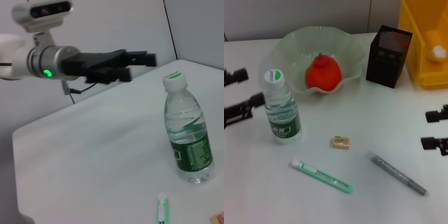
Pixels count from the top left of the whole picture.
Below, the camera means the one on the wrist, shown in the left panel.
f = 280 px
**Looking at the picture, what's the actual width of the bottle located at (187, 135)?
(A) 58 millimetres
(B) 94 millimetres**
A

